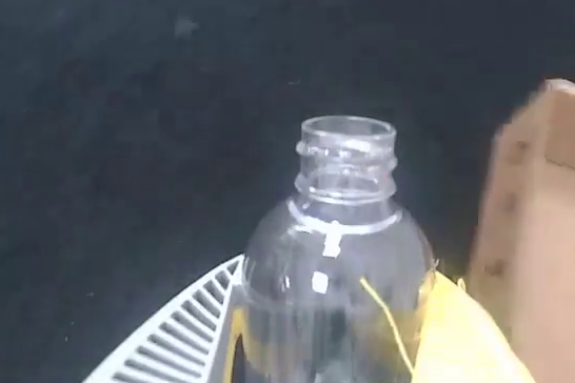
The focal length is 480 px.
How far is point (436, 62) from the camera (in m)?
0.293
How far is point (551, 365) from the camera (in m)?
0.227
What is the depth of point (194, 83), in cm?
26.6
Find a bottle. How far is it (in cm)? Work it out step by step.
Position in the image: (318, 340)
Opposite edges: (242, 288), (420, 288)
Apparent size = 420 - 242 = 178 px
Real size ~ 4.1 cm
Distance from the camera = focal length * real size / apparent size = 480 * 4.1 / 178 = 11.1 cm
